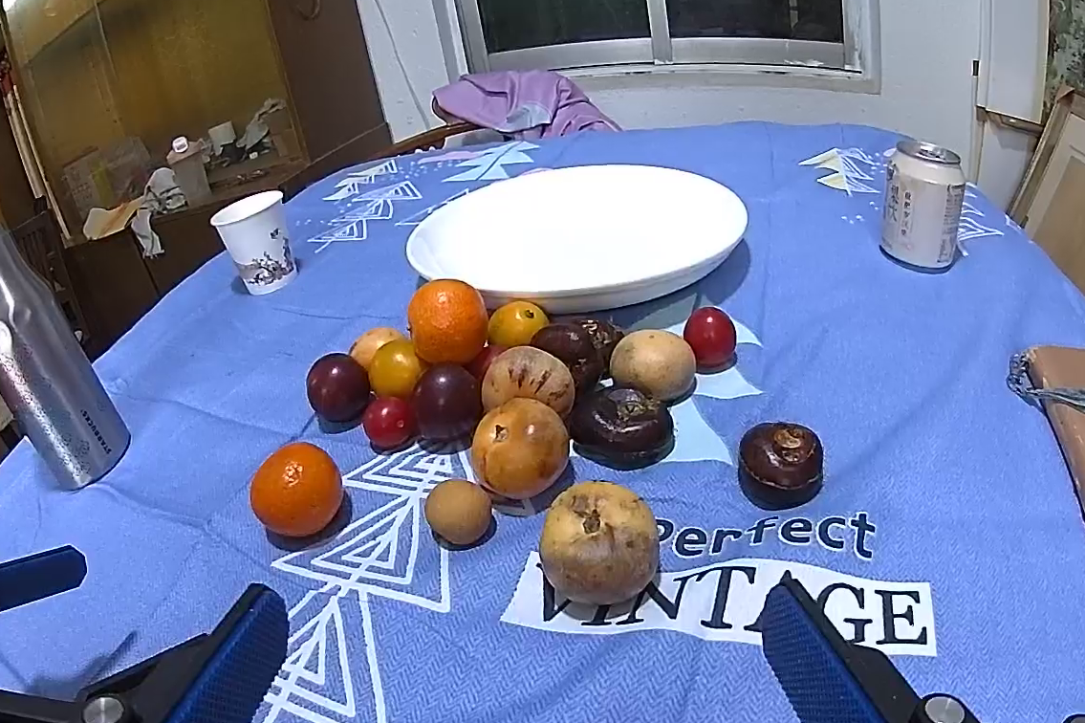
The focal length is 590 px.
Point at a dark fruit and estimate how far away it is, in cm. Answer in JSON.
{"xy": [334, 384], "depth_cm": 31.8}
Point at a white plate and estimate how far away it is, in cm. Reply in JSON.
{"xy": [573, 237], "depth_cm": 46.1}
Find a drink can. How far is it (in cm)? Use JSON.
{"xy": [923, 199], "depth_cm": 33.3}
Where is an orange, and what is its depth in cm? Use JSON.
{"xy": [296, 488], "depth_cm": 25.0}
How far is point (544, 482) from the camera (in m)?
0.252
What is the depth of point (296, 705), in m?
0.197
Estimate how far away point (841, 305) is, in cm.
34.6
